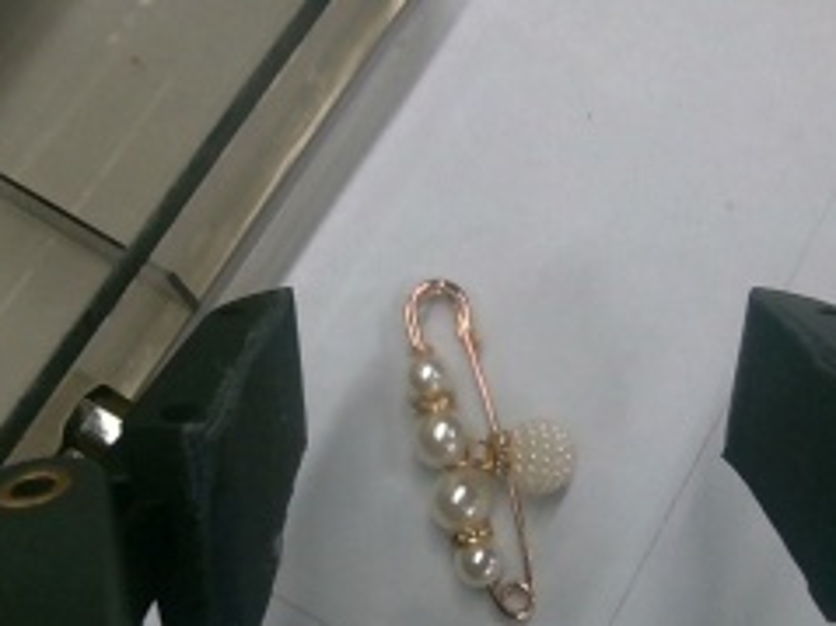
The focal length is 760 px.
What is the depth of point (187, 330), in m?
0.127
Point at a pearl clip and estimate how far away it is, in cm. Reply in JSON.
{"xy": [526, 456], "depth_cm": 12.0}
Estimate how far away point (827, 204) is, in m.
0.140
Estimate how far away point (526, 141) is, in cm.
13.8
